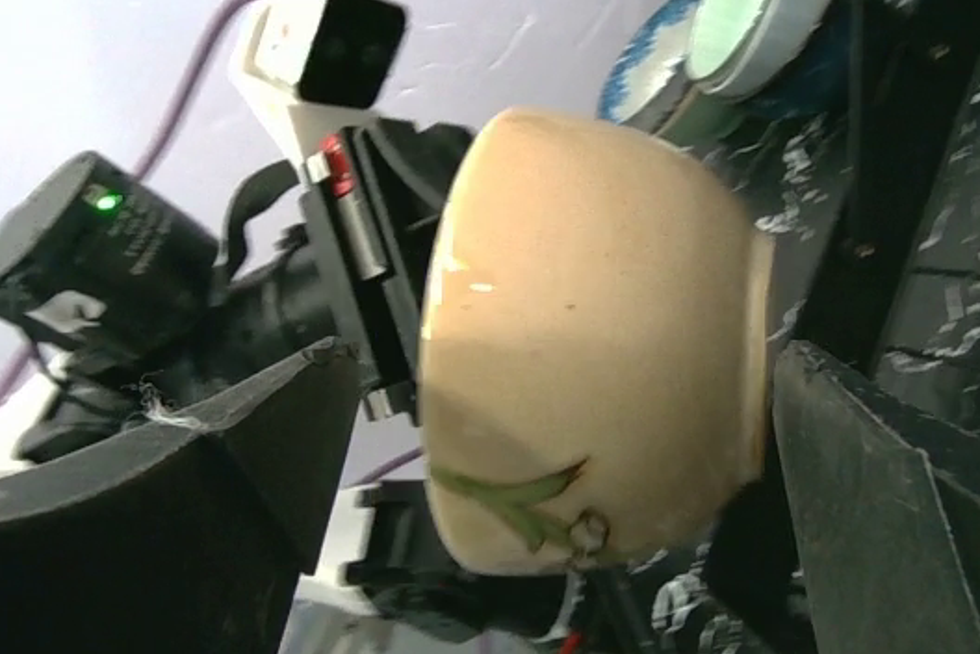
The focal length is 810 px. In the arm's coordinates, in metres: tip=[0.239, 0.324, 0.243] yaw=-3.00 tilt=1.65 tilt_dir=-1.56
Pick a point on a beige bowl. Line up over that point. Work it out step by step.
Beige bowl: at (598, 279)
Spot straight below the gripper: (691, 410)
Offset right in the picture ~ 0.009 m (measured parallel to the ground, though from here the point appears left of the landing spot)
Offset up in the picture ~ 0.014 m
Picture right, in the arm's axes = (cos(yaw), sin(yaw)) = (cos(-3.00), sin(-3.00)) = (-0.990, -0.141)
Picture up, in the arm's axes = (-sin(yaw), cos(yaw)) = (0.141, -0.990)
Move = offset right * picture right + offset up * picture up = 0.009 * (-0.990, -0.141) + 0.014 * (0.141, -0.990) = (-0.007, -0.015) m
Target = tip + move = (0.239, 0.324) + (-0.007, -0.015) = (0.232, 0.309) m
Distance to move = sqrt((-0.007)**2 + (-0.015)**2) = 0.017 m
Lined up before moving (within 0.02 m)? 0.017 < 0.02, so yes
